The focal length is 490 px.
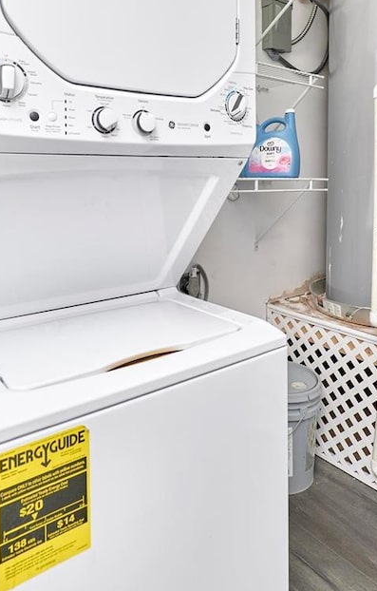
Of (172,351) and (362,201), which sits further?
(362,201)

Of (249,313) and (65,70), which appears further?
(249,313)

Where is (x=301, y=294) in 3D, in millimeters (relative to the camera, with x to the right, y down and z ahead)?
(665, -19, 2920)

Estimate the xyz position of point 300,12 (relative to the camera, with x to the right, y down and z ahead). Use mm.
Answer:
(618, -1555, 2543)

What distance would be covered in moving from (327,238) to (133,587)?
2.05 meters

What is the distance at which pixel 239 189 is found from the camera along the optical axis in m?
2.31

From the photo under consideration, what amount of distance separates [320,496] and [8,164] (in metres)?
2.04

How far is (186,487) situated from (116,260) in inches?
25.7

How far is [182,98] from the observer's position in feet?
3.94

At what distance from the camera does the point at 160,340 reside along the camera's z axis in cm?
126

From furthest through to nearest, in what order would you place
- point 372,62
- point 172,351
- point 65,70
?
point 372,62 → point 172,351 → point 65,70

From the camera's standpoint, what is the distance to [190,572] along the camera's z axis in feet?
3.90

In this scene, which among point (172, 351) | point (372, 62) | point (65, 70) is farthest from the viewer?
point (372, 62)

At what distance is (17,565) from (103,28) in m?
1.08

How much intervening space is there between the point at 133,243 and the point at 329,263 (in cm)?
152

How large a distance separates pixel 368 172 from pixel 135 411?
1894mm

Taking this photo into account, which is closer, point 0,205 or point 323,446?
point 0,205

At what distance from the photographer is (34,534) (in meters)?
0.92

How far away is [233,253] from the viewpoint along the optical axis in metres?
2.50

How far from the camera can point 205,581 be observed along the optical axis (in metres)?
1.22

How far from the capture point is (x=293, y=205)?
276 centimetres

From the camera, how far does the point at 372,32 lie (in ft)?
7.41

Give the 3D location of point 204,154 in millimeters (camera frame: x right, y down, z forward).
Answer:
(44, -391, 1312)
